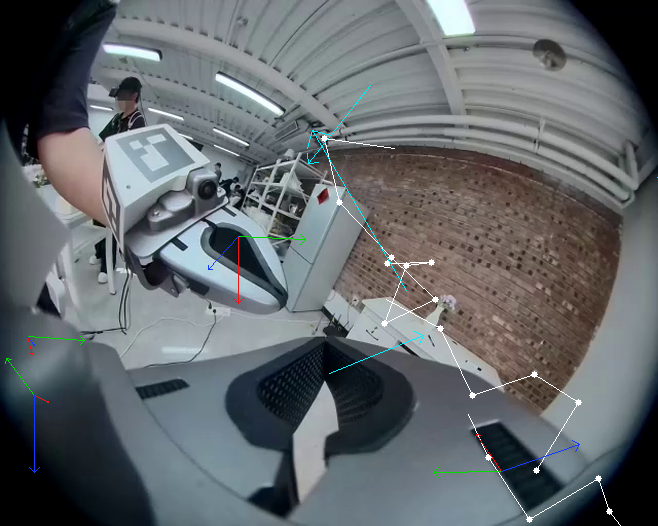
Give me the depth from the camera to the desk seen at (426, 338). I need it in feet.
3.0

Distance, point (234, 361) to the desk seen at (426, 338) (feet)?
4.1

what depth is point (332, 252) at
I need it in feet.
6.0

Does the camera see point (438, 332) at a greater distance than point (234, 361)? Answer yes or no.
yes

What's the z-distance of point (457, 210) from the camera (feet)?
4.0

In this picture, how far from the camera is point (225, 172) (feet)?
16.7

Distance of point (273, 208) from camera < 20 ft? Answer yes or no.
yes

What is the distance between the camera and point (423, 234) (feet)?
4.8

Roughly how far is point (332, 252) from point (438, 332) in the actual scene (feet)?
4.5

